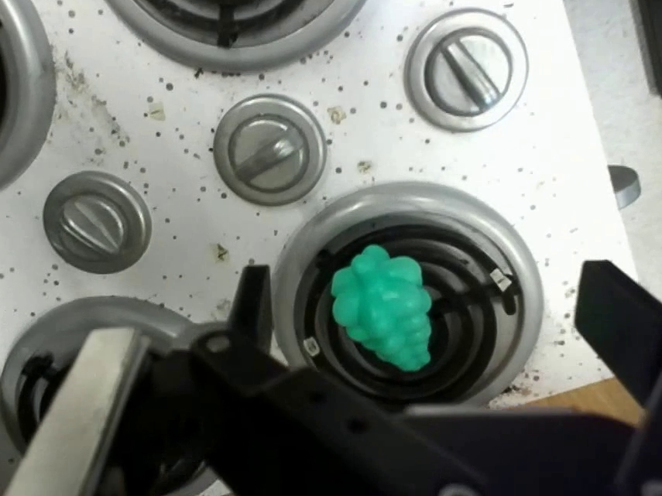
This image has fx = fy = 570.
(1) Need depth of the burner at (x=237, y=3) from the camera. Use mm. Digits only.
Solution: 240
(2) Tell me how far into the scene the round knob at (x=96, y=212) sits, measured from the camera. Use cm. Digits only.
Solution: 27.4
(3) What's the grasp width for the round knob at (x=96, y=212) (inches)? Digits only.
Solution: 2.0
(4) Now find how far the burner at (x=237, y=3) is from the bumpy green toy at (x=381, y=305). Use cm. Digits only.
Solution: 13.9
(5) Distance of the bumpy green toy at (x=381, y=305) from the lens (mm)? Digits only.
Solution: 225
